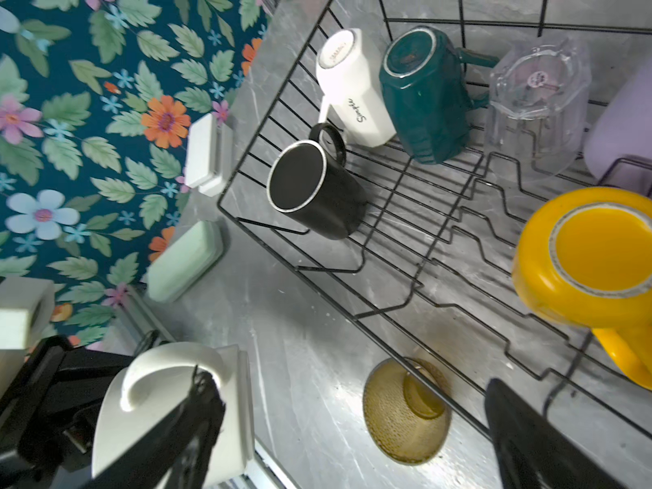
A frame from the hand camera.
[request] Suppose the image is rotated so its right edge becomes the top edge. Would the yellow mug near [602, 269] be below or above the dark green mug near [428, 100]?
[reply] above
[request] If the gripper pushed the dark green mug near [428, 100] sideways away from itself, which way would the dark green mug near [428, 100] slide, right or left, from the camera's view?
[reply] right
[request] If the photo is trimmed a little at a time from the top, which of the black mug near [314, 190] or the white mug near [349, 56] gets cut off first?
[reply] the white mug
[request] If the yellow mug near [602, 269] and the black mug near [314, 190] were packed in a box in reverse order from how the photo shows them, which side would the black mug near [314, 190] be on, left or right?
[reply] right
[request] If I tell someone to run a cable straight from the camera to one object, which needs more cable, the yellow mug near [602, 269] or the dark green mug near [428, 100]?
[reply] the dark green mug
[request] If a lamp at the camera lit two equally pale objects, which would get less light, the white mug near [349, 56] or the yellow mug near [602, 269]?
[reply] the white mug
